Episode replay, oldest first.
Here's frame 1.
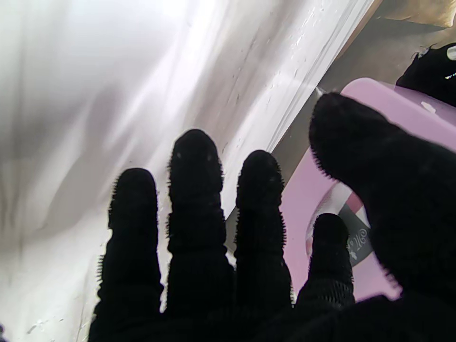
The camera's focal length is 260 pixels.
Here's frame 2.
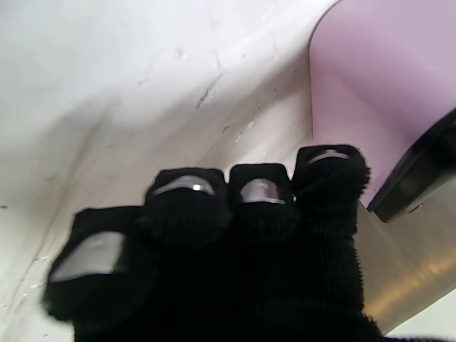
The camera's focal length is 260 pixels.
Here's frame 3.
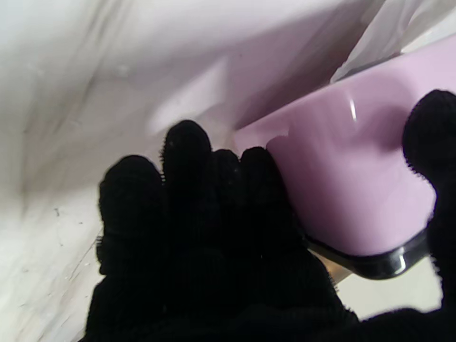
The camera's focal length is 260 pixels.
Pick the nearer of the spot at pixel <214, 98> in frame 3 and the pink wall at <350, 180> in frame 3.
pink wall at <350, 180> in frame 3
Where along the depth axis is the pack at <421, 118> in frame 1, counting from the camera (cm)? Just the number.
11.5
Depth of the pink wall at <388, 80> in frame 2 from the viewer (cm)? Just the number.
8.0
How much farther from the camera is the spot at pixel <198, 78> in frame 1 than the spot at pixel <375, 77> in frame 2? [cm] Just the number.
8.4
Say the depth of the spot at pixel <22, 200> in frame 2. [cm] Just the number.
10.3
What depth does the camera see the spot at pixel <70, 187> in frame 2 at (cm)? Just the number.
10.9
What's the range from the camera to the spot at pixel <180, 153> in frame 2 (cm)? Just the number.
12.5
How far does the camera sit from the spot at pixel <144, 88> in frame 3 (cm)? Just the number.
11.1
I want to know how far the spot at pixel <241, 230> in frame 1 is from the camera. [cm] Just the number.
10.6
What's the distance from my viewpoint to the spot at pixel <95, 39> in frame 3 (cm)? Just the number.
8.5
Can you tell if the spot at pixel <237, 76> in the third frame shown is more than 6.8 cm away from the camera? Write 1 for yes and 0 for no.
1
